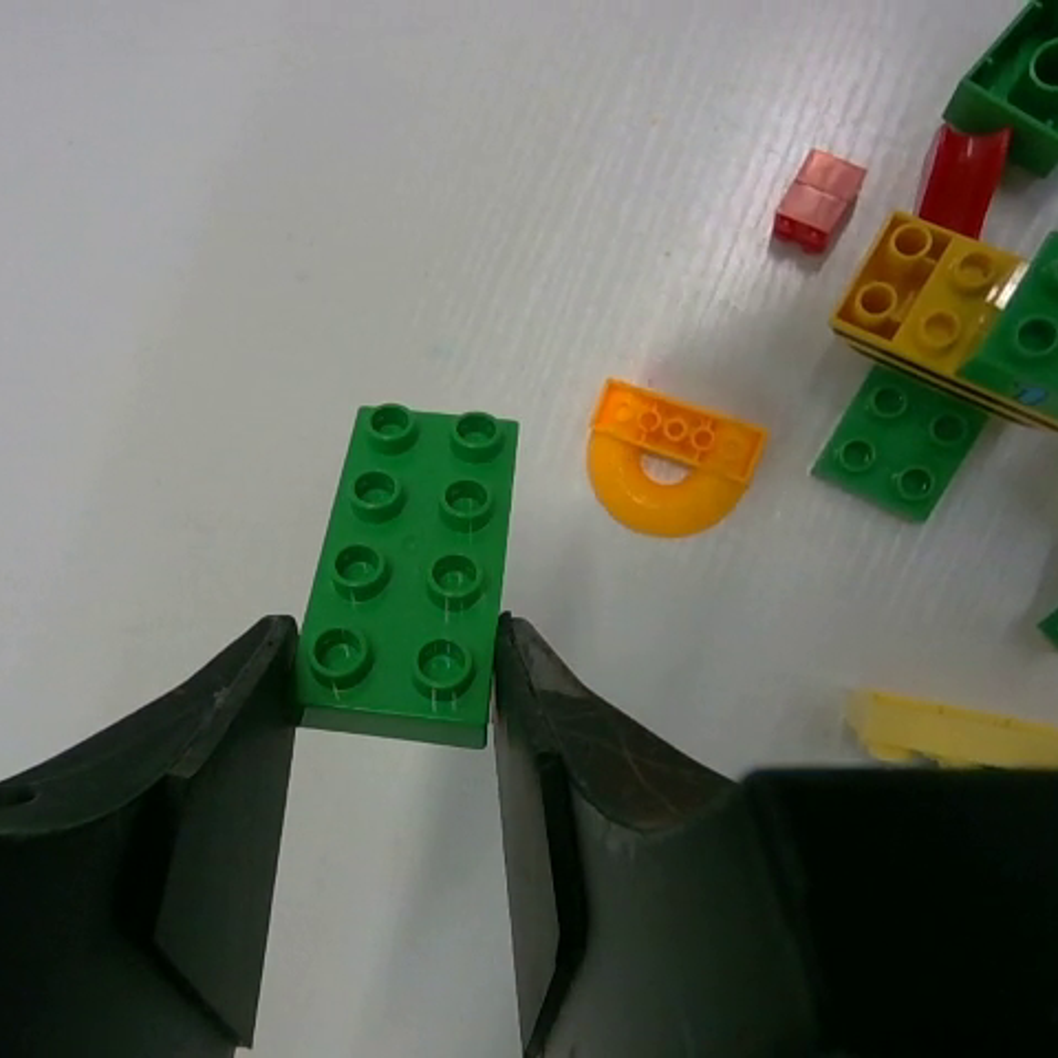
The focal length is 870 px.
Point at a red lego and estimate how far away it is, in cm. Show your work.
Pixel: (964, 166)
Opposite edges: (929, 160), (997, 185)
Span in pixels = sqrt((997 - 929)^2 + (185 - 160)^2) = 72 px
Actual span ≈ 1.8 cm
Depth = focal length * actual span / span in pixels = 870 * 1.8 / 72 = 21.8 cm
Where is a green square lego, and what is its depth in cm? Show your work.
Pixel: (406, 594)
Opposite edges: (320, 563), (500, 582)
Span in pixels = sqrt((500 - 320)^2 + (582 - 563)^2) = 181 px
Actual span ≈ 2.9 cm
Depth = focal length * actual span / span in pixels = 870 * 2.9 / 181 = 13.9 cm
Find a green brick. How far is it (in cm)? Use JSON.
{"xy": [1052, 351], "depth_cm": 18.2}
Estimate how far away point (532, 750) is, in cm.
8.9
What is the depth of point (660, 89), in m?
0.258
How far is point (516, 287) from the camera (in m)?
0.269
